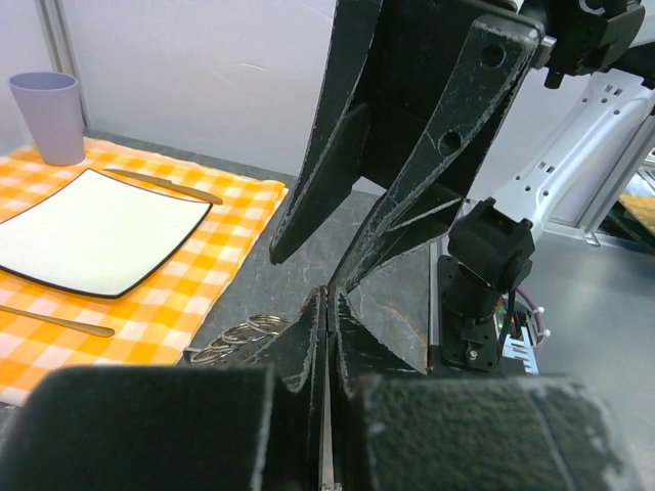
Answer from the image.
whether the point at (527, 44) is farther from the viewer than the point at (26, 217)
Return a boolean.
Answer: false
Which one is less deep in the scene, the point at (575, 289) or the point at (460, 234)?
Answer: the point at (460, 234)
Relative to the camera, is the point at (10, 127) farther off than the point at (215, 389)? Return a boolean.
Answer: true
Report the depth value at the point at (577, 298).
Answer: 584 millimetres
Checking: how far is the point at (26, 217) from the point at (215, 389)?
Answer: 624 millimetres
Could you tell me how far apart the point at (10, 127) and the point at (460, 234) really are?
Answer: 731 millimetres
